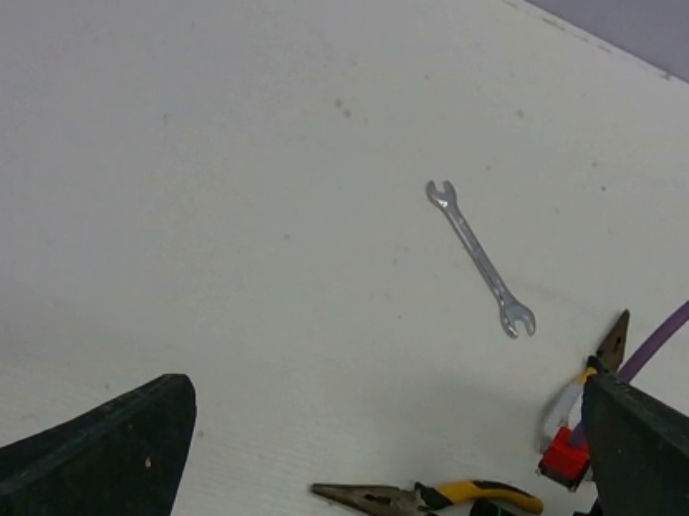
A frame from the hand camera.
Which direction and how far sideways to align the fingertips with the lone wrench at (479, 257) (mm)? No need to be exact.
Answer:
61 to the right
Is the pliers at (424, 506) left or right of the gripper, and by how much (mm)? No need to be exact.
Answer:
15 to the right
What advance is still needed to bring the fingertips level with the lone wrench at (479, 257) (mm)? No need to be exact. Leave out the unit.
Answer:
289
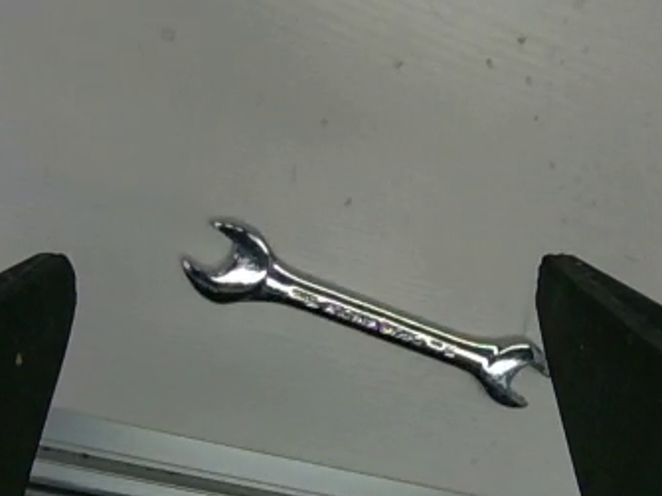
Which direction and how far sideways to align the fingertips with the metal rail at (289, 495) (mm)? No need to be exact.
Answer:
12 to the left
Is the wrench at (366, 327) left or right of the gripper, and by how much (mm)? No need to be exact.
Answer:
19 to the right
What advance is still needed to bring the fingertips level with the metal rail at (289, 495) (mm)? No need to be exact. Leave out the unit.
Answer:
20
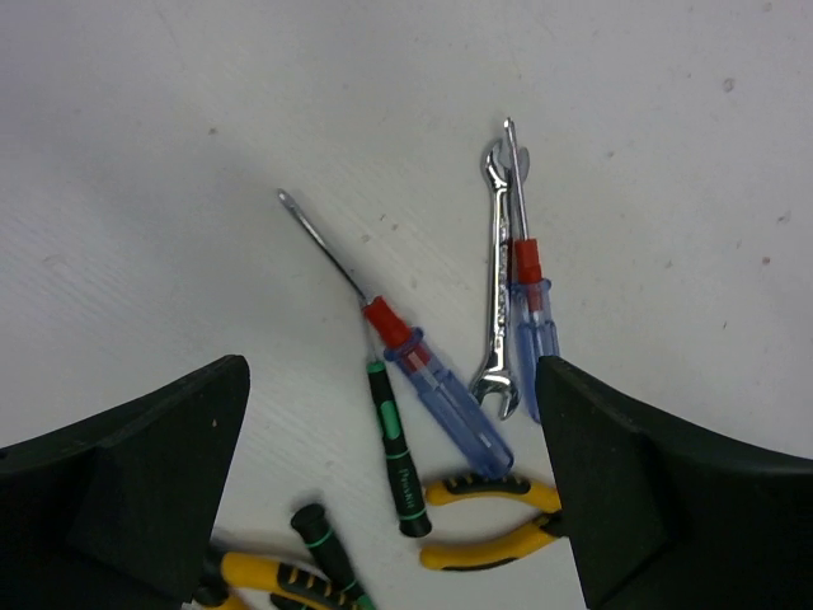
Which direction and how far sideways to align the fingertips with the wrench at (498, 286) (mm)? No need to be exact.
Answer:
54 to the right
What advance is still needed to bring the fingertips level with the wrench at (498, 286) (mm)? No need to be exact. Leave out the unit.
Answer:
98
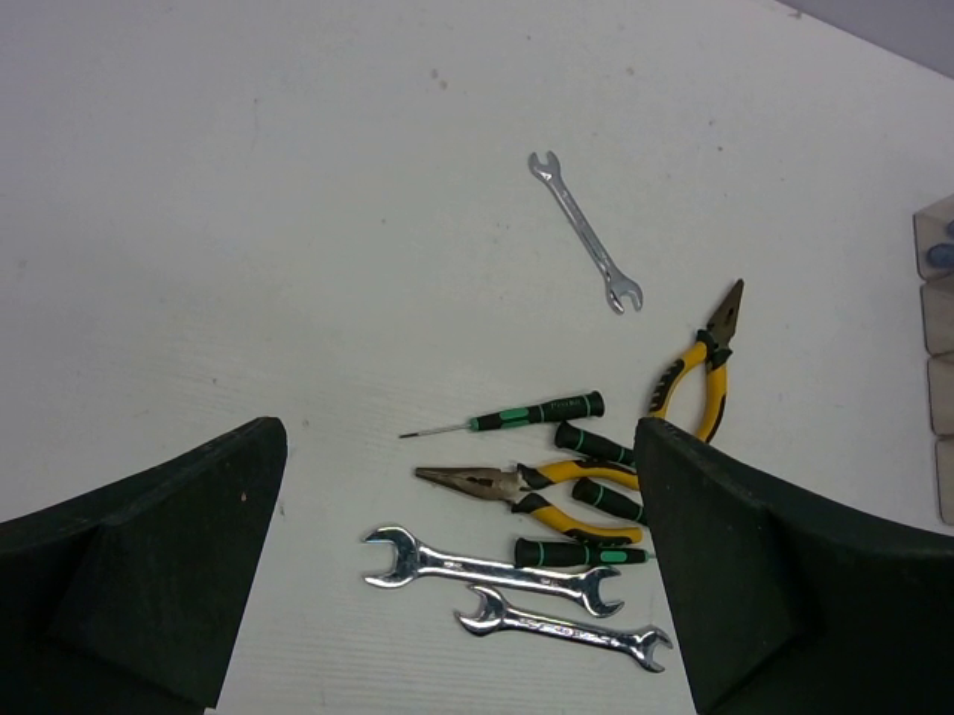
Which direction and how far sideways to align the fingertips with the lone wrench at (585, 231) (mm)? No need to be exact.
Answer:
89 to the right
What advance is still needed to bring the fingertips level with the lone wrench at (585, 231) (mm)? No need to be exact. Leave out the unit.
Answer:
292
